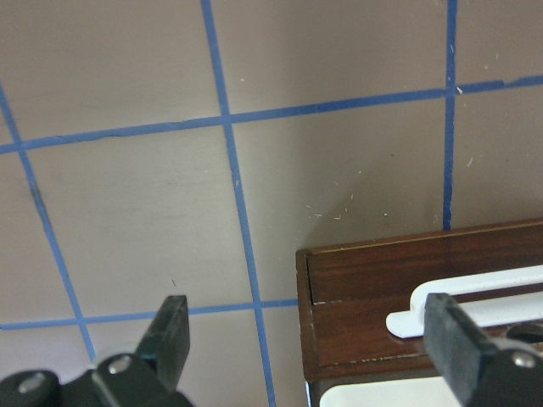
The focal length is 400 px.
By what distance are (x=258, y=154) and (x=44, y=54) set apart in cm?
24.5

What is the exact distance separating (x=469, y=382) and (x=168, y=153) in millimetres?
410

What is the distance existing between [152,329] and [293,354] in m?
0.46

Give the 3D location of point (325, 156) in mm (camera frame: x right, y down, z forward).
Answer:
(53, -52, 444)

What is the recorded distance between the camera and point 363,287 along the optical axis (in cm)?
39.6

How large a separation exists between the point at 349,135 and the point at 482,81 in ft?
0.48

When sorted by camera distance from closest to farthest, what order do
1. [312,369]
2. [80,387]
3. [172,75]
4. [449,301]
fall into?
[80,387]
[449,301]
[312,369]
[172,75]

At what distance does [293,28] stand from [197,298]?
1.119 ft

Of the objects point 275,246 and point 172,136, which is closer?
point 172,136

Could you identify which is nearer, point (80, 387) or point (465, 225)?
point (80, 387)

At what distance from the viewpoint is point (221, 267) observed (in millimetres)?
495

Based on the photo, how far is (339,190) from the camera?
45.7 centimetres

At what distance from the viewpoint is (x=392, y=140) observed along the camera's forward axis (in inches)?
17.18

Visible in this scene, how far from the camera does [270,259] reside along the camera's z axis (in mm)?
490

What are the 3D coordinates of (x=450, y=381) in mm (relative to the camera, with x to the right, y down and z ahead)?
(53, 55, 121)

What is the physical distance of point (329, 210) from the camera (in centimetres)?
46.6

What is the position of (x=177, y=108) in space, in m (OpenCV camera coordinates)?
(-0.109, -0.101, 0.429)

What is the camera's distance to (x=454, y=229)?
0.47 m

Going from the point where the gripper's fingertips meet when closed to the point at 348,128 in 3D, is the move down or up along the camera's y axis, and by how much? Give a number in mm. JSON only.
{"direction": "up", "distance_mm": 119}

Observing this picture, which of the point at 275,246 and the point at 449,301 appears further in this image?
the point at 275,246

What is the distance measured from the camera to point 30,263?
1.637 ft

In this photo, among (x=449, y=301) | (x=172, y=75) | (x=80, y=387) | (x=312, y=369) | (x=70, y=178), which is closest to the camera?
(x=80, y=387)

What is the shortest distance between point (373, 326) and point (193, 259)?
0.795 ft

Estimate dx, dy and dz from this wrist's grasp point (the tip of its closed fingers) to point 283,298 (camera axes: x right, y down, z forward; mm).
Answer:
(-4, 84, 350)

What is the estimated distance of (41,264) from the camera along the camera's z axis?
0.50 metres

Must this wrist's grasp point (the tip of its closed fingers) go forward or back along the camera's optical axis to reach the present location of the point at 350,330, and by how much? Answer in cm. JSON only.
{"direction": "forward", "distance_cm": 18.2}

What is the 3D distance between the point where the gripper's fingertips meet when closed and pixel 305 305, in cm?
22.5
